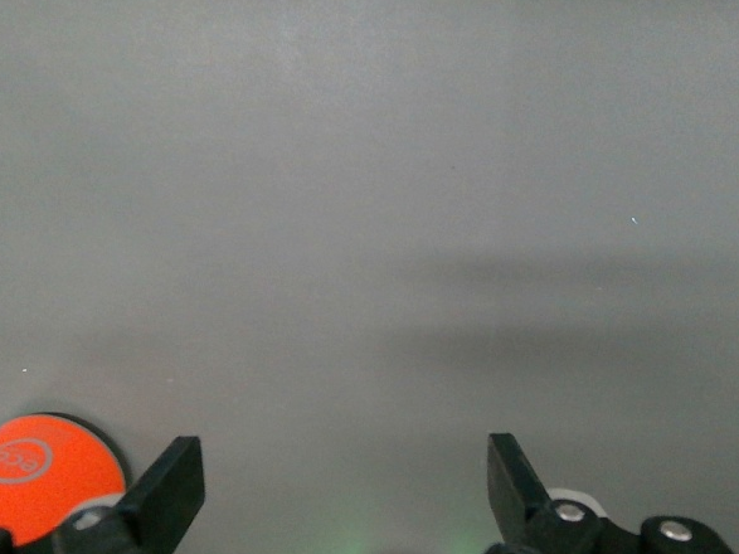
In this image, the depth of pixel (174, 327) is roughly 563 mm.
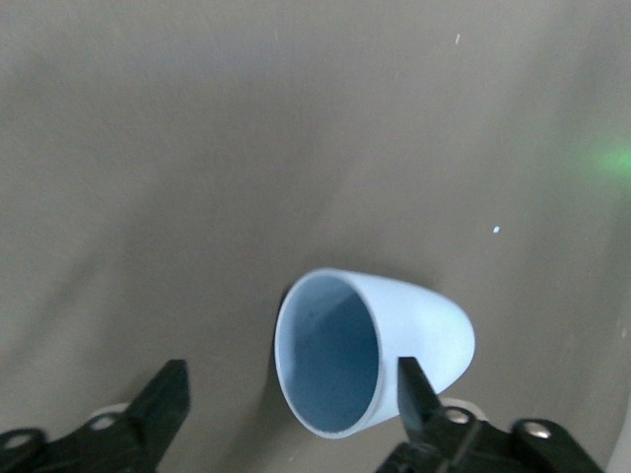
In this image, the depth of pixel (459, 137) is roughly 279 mm.
